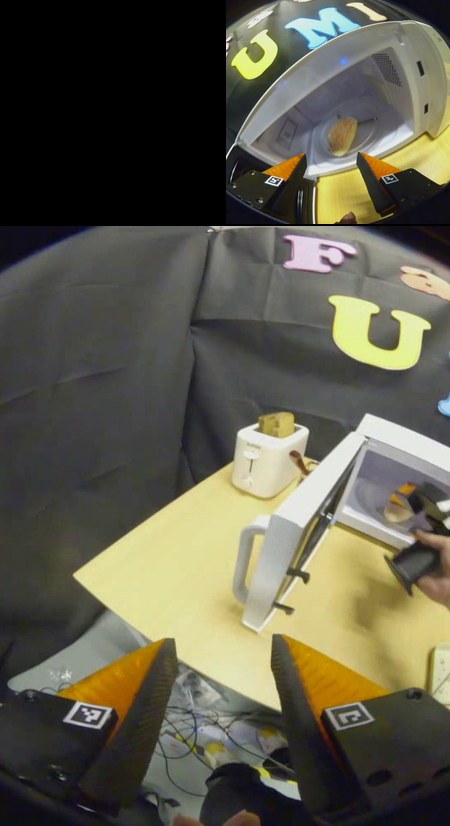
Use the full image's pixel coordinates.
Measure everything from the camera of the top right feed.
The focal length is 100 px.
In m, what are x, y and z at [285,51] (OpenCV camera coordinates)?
(-0.249, -0.341, 0.347)

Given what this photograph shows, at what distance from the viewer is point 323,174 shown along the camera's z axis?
0.238 meters

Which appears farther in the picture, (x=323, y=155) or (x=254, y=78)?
(x=254, y=78)

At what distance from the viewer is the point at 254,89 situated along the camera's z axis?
39.6 centimetres

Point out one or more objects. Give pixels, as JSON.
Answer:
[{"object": "glass turntable", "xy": [367, 137]}]

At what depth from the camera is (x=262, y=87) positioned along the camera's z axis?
1.330 feet

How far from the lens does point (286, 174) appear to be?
73 mm

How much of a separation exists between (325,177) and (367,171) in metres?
0.219

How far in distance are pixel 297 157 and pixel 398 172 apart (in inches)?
5.22

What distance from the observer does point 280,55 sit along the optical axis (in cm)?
35.1

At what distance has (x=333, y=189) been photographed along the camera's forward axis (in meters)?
0.191

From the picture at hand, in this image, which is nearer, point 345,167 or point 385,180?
point 385,180

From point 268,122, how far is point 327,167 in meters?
0.225

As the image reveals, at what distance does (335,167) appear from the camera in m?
0.228

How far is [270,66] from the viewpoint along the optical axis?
0.366 metres

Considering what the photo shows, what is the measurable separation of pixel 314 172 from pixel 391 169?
256 millimetres

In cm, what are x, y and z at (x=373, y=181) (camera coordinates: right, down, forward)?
(3.7, 7.7, 6.9)

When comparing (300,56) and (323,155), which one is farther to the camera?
(300,56)
